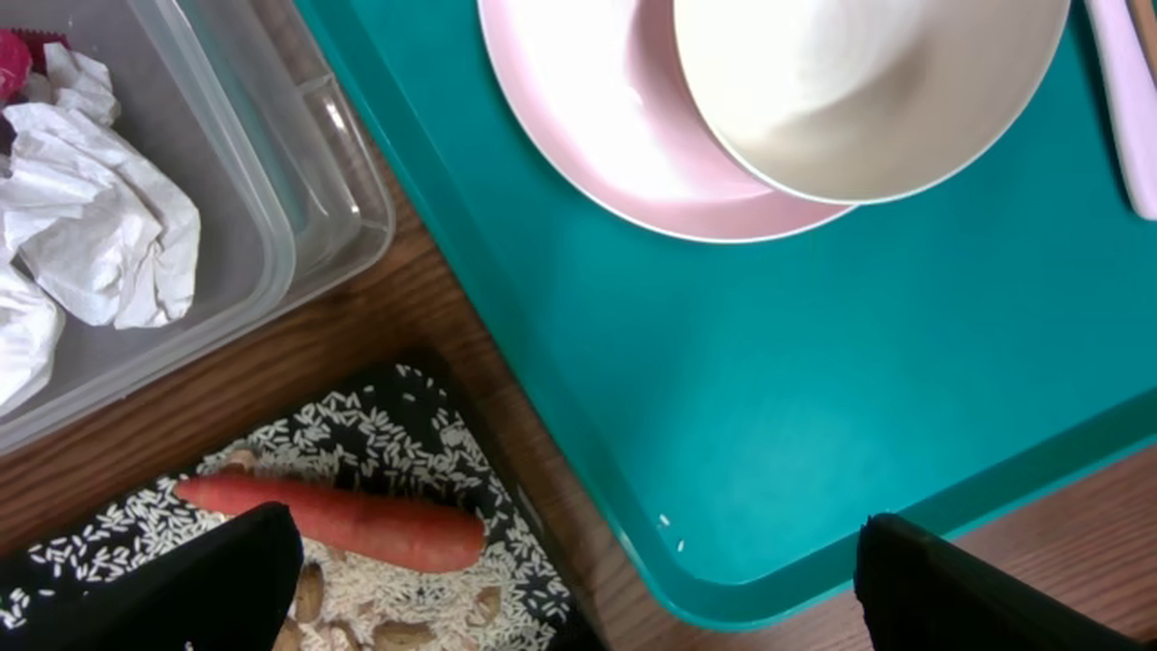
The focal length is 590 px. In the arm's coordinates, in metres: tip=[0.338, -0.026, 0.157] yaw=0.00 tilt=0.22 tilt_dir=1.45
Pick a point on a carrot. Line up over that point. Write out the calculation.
Carrot: at (411, 534)
Where the gripper would land: (568, 317)
Error right in the image ≈ -0.064 m
Error up in the image ≈ -0.087 m
Image right, in the arm's axes = (cos(yaw), sin(yaw)) = (cos(0.00), sin(0.00)) = (1.000, 0.000)
Image up, in the arm's axes = (-sin(yaw), cos(yaw)) = (0.000, 1.000)
Move = error right × image right + error up × image up = -0.064 × (1.000, 0.000) + (-0.087) × (0.000, 1.000) = (-0.064, -0.087) m
Goal = tip + move = (0.338, -0.026) + (-0.064, -0.087) = (0.274, -0.113) m
Distance to move = √((-0.064)² + (-0.087)²) = 0.108 m
Lined up before the move (within 0.02 m)? 0.108 ≥ 0.02, so no
